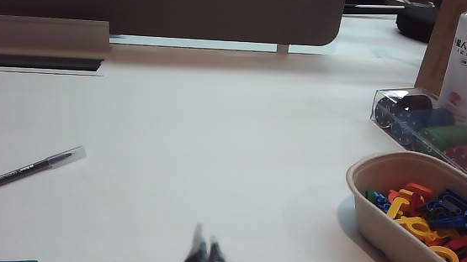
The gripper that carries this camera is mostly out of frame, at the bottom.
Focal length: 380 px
Prompt: With respect to the gripper, is the pen located at (61, 159) located on the left or on the right?
Response: left

Prompt: Tell me the sideways offset of the beige tray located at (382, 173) relative to the end effector. In meters, please.
Response: 0.135 m right

Prompt: depth from camera for the pen located at (61, 159)
In meters, please.
Response: 0.386 m

